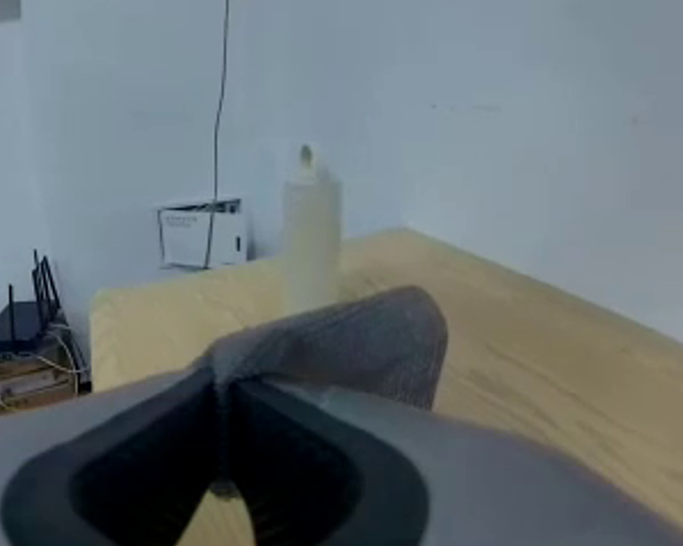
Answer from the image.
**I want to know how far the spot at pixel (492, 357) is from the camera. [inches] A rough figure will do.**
Around 15 in.

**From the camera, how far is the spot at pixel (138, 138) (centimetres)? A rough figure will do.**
Somewhere near 82 cm.

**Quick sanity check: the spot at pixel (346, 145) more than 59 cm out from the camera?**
yes

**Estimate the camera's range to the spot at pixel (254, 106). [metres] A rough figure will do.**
It's 1.00 m away.

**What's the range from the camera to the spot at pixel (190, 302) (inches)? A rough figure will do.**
Close to 17 in.

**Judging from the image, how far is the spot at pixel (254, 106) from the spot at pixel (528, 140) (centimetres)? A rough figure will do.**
roughly 82 cm

